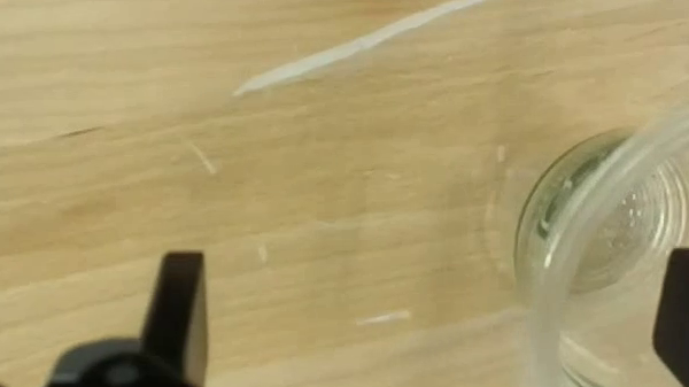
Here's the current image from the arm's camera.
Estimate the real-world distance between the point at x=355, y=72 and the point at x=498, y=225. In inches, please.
Somewhere around 2.6 inches.
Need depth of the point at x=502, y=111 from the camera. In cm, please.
26.6 centimetres from the camera.
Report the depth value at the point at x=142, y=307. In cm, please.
I'd say 26.9 centimetres.
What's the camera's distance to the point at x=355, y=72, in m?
About 0.261 metres from the camera.
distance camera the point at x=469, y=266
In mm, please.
The depth is 273 millimetres.
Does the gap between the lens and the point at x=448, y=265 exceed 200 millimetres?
Yes.
